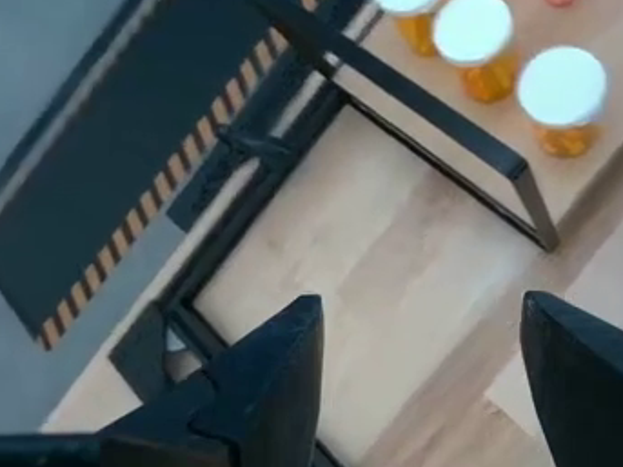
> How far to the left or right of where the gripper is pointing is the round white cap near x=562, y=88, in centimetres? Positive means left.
-9.3
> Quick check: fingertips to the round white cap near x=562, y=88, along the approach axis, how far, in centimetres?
22.1
